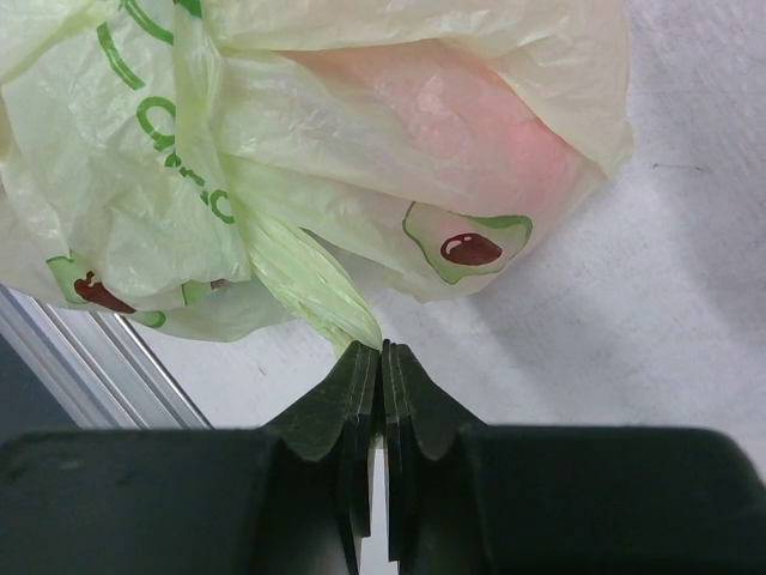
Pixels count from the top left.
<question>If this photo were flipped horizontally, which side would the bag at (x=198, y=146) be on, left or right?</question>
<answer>right</answer>
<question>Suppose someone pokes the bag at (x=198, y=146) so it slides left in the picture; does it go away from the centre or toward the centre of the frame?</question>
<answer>away from the centre</answer>
